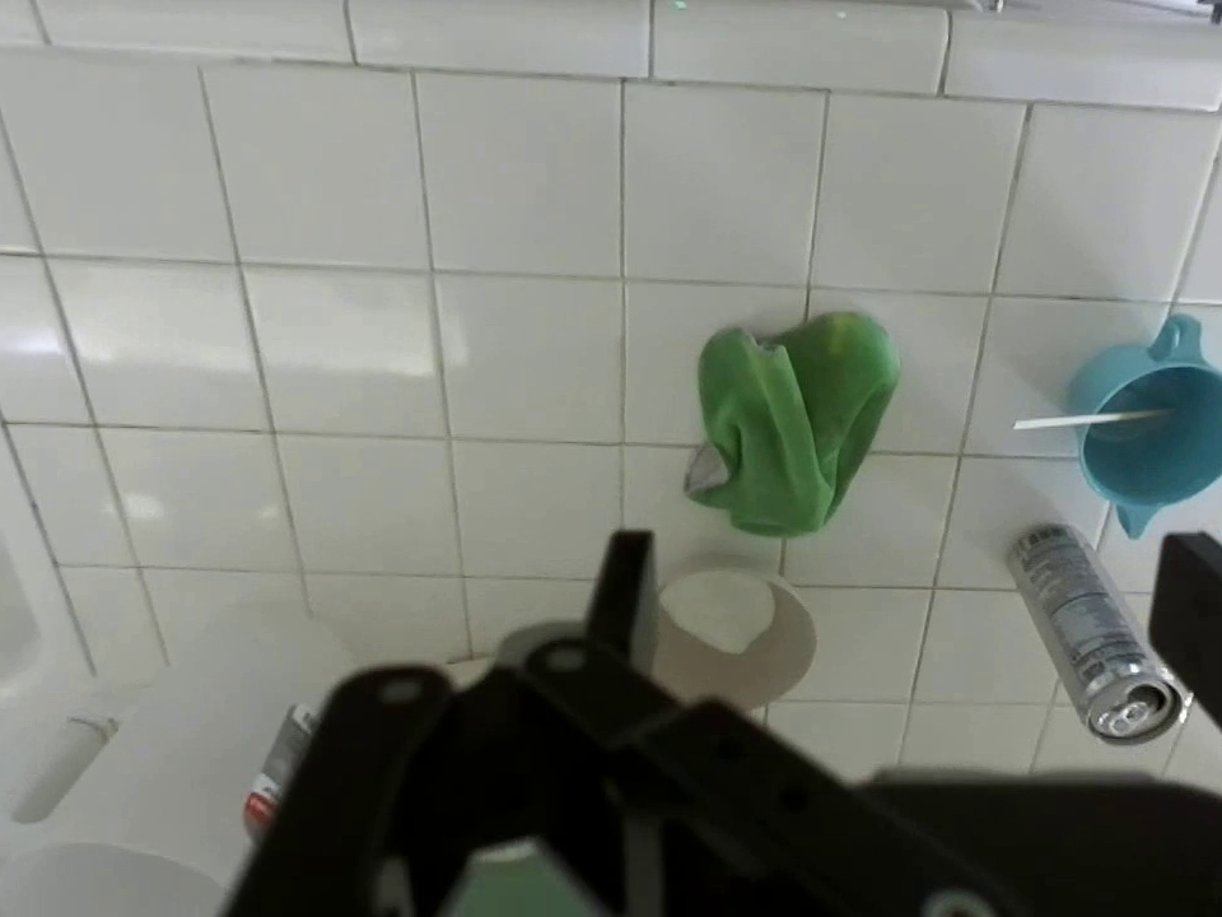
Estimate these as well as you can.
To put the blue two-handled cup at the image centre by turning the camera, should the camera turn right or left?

right

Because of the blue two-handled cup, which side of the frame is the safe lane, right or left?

left

